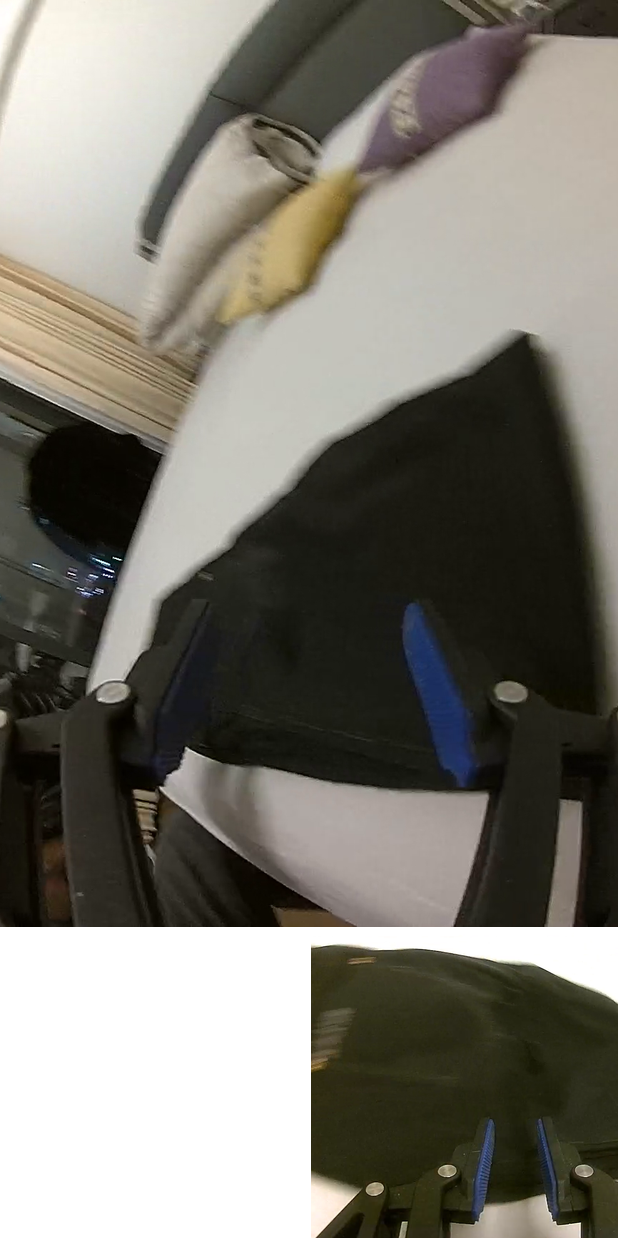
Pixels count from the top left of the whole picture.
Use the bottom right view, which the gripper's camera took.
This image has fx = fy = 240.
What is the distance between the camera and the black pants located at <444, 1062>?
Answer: 20.5 cm.
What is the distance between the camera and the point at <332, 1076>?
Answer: 18.0 cm.
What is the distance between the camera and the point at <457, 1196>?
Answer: 7.4 cm.
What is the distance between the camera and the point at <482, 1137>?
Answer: 10.2 cm.
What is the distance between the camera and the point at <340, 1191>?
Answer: 15.0 cm.
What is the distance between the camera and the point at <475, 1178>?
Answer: 7.9 cm.
